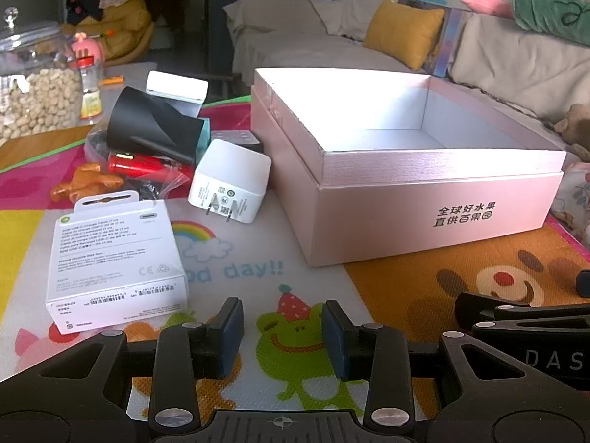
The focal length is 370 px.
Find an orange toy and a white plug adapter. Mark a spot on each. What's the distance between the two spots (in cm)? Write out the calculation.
Orange toy: pixel (88, 183), depth ~ 21.9 cm
White plug adapter: pixel (232, 176), depth ~ 22.8 cm
Offset in the image plane ~ 9.7 cm
Depth offset = 22.8 - 21.9 = 0.9 cm
Total distance = sqrt(offset in the image plane**2 + depth offset**2) = sqrt(9.7**2 + 0.9**2) = 9.7 cm
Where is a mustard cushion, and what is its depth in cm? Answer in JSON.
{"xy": [401, 32], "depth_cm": 122.8}
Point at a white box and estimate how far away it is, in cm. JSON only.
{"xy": [115, 267], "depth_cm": 16.0}
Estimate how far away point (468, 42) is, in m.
1.038
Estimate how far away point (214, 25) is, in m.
1.956
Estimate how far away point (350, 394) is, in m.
0.139
